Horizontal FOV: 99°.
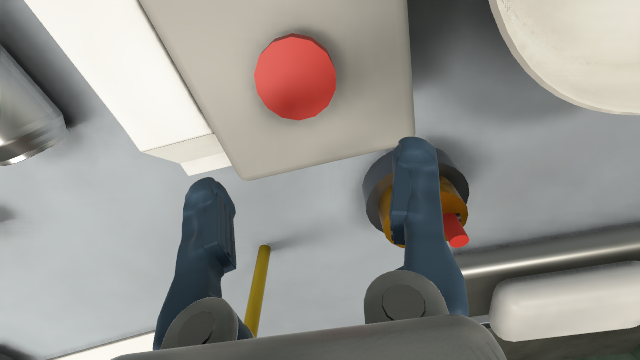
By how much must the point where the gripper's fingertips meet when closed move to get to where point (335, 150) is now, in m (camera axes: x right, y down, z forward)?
(0.015, -0.018, 0.061)

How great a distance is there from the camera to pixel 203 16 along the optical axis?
136 millimetres

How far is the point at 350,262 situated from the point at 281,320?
0.649 feet

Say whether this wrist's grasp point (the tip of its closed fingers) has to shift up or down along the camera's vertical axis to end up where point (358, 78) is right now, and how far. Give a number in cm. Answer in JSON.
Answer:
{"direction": "up", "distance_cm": 5.6}

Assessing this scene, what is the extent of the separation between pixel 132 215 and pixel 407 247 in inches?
13.70

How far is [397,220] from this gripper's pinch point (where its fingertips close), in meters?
0.049

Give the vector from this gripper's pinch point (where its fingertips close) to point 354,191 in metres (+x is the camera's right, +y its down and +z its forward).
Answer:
(0.043, 0.014, 0.181)

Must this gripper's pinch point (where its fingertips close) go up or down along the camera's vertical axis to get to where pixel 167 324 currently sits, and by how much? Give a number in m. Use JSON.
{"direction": "down", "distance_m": 0.039}

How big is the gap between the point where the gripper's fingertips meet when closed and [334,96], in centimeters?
6.3

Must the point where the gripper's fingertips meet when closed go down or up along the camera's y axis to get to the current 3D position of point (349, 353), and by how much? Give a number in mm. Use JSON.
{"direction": "down", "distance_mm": 28}

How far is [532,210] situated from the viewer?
0.325 m

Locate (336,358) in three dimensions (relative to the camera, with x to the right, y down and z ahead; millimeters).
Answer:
(3, 27, 42)

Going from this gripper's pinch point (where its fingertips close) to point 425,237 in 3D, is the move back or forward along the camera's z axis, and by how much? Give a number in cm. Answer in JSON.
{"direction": "back", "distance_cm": 4.7}

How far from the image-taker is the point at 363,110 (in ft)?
0.549

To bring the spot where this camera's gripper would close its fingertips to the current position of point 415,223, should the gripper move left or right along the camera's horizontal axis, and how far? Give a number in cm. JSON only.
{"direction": "right", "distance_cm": 3.3}

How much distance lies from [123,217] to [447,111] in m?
0.371

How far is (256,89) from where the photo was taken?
149mm

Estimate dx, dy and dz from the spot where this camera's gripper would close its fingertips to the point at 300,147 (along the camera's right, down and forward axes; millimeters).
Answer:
(-8, -20, 60)

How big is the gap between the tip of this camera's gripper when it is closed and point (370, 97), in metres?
0.071

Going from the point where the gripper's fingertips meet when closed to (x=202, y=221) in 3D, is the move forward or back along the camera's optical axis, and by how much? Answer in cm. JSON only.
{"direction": "back", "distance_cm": 2.1}
